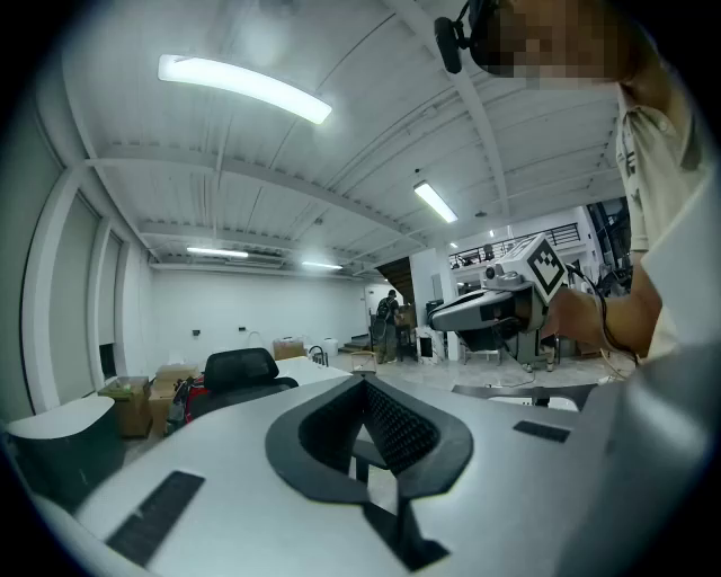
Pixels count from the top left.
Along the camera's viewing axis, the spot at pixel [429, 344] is 325 centimetres out.
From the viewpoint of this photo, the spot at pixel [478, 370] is 247 centimetres away.
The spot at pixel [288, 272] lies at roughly 433 centimetres from the camera.
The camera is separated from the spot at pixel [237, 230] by 262 centimetres.
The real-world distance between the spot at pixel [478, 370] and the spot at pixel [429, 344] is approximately 105 centimetres.
